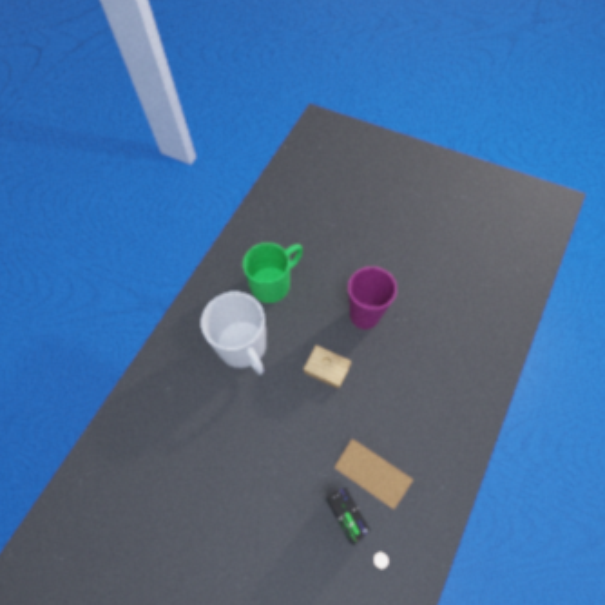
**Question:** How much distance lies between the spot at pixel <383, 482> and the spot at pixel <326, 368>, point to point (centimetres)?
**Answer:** 19 cm

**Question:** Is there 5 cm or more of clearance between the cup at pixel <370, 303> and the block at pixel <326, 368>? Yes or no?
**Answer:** yes

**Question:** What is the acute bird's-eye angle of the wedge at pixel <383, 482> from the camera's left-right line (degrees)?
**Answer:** 34 degrees

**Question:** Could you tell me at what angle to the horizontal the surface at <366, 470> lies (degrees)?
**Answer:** 24 degrees

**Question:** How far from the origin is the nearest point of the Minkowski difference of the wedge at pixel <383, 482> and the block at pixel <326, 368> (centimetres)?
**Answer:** 9 cm

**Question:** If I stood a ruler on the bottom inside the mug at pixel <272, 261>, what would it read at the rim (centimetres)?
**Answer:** 7 cm

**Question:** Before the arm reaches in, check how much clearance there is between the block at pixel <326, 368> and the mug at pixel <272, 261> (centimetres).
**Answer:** 12 cm

